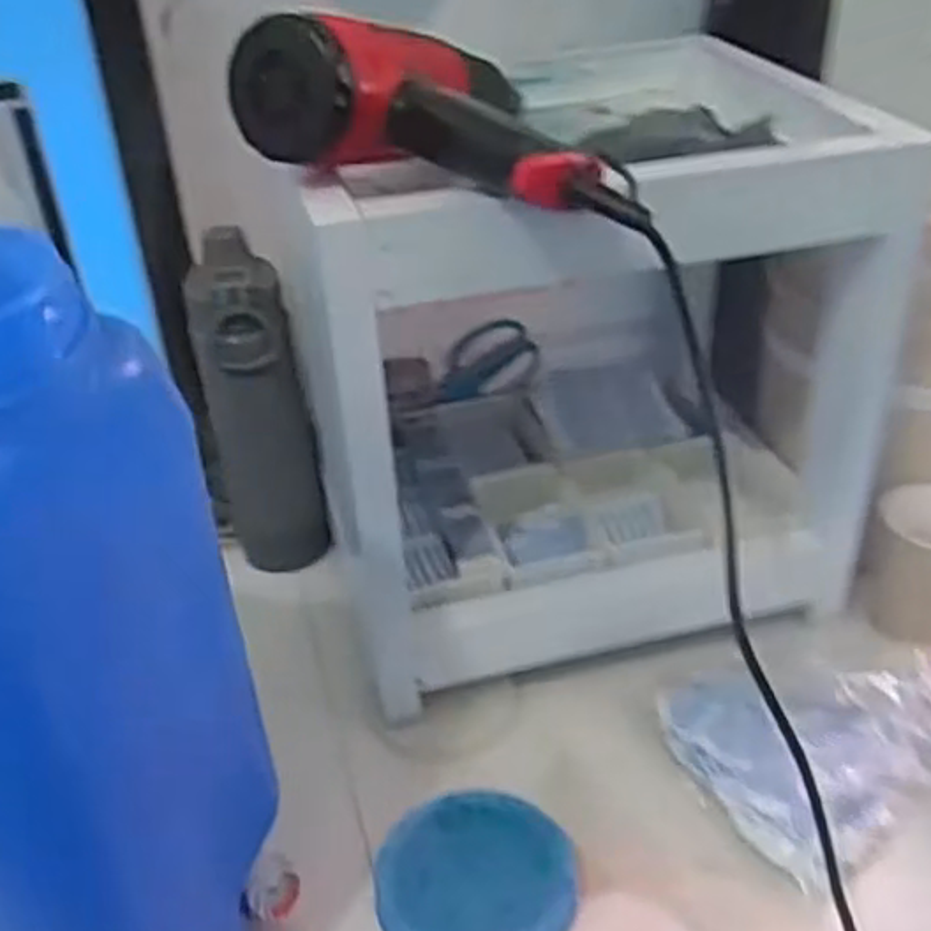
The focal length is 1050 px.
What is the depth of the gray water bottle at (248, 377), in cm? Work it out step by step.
Endpoints: (222, 224), (291, 571)
True size ≈ 27.5 cm
Apparent size = √((291 - 222)² + (571 - 224)²) = 354 px
Distance = focal length × true size / apparent size = 1050 × 27.5 / 354 = 81.6 cm
